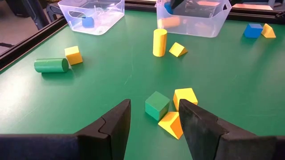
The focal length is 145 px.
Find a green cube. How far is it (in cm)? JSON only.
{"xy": [157, 105], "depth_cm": 22.5}
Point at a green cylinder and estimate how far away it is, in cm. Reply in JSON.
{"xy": [51, 65], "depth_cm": 31.2}
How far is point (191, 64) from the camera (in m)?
0.340
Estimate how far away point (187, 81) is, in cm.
30.2
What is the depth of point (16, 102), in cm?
27.4
